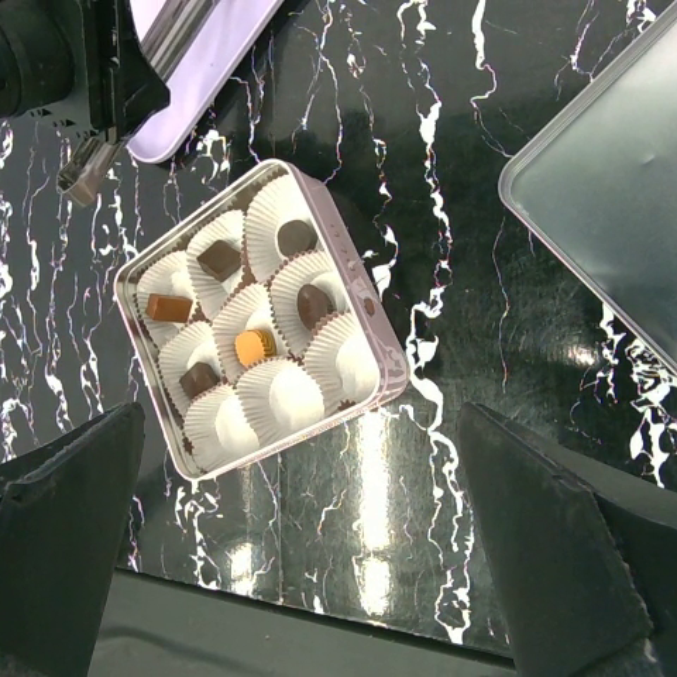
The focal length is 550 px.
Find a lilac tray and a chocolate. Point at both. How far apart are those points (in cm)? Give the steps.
Lilac tray: at (237, 21), depth ≈ 45.4 cm
Chocolate: at (219, 260), depth ≈ 43.8 cm
Offset across the image ≈ 20.1 cm
Depth offset = 45.4 - 43.8 = 1.6 cm
Total distance = √(offset across the image² + depth offset²) = √(20.1² + 1.6²) = 20.2 cm
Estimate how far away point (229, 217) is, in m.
0.427
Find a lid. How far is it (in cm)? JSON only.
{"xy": [632, 184], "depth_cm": 32.4}
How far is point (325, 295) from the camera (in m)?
0.399
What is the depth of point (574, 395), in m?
0.339
